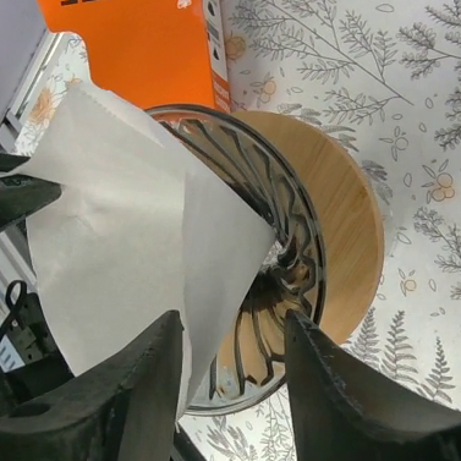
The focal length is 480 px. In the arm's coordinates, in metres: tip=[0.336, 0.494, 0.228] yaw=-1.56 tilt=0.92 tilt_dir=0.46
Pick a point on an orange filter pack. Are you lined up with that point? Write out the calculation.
Orange filter pack: at (146, 17)
Spot straight below the gripper: (385, 269)
Error right in the image ≈ -0.149 m
Error up in the image ≈ 0.177 m
Image right, in the arm's axes = (cos(yaw), sin(yaw)) = (cos(-1.56), sin(-1.56)) = (0.011, -1.000)
Image up, in the arm's axes = (-sin(yaw), cos(yaw)) = (1.000, 0.011)
Move = error right * image right + error up * image up = -0.149 * (0.011, -1.000) + 0.177 * (1.000, 0.011) = (0.175, 0.151) m
Target = tip + move = (0.336, 0.494) + (0.175, 0.151) = (0.511, 0.645) m
Distance to move = sqrt(0.175^2 + 0.151^2) = 0.231 m
Lined up (within 0.02 m)? 0.231 >= 0.02, so no
